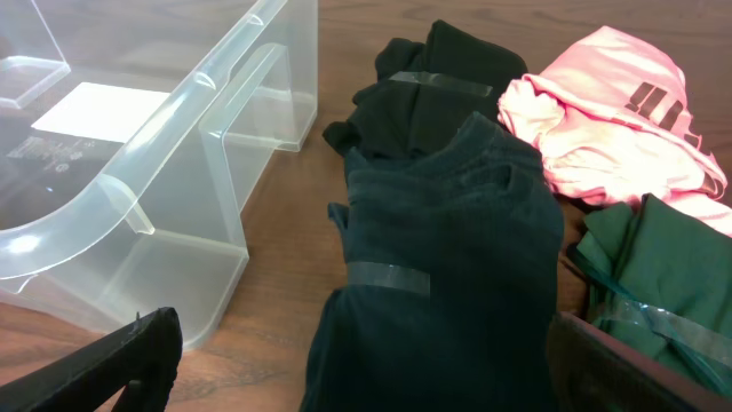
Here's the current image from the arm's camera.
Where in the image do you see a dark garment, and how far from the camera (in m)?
[458, 252], 0.207 m
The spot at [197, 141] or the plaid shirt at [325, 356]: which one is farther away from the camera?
not in the image
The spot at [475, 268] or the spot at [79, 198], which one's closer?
the spot at [79, 198]
